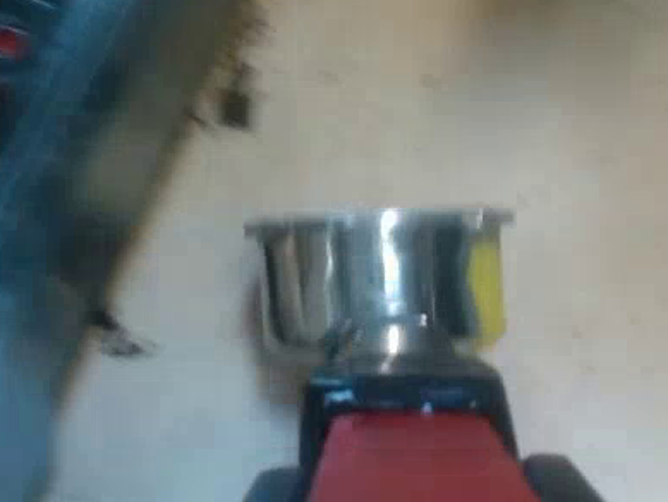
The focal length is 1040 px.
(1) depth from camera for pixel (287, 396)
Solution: Around 0.275 m.
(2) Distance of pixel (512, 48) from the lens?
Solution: Around 0.326 m.
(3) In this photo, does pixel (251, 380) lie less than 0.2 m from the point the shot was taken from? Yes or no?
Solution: No.
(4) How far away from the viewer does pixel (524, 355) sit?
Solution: Around 0.277 m.
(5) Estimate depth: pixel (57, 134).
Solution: Around 0.250 m.
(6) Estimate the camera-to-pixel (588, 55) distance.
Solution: Around 0.323 m.
